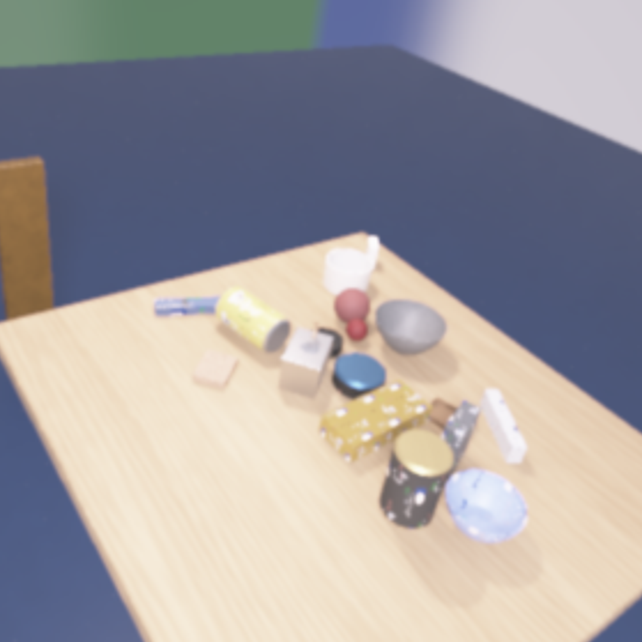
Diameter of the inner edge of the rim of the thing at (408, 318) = 12.3 centimeters
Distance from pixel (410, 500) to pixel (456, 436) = 12.0 centimeters
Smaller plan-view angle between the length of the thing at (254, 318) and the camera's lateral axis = 41 degrees
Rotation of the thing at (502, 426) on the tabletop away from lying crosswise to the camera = 82 degrees
